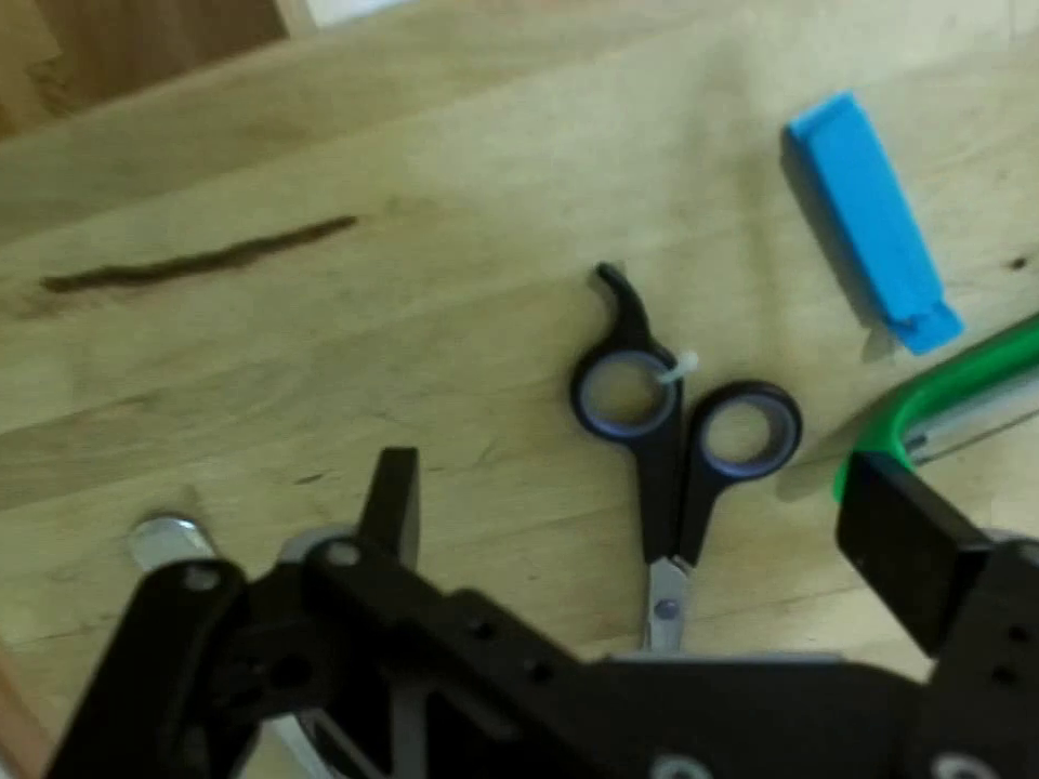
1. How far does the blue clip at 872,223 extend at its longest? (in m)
close to 0.065 metres
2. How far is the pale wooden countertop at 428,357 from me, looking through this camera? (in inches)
Roughly 8.2 inches.
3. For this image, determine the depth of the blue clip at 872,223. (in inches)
Looks like 7.1 inches.
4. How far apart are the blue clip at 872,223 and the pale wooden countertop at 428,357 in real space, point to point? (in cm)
Around 11.0 centimetres.
